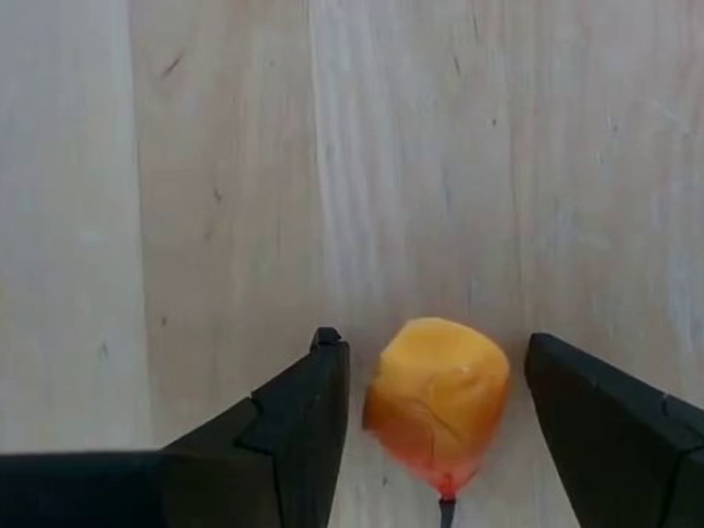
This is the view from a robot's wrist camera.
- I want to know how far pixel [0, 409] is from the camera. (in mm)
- Approximately 127mm.
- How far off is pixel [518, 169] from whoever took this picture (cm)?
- Depth: 10.2cm.
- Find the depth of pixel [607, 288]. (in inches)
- Estimated at 3.9in.
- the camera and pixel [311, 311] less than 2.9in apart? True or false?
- False
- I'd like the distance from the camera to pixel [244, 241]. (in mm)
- Estimated at 115mm.
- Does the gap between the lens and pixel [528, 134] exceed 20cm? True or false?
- False
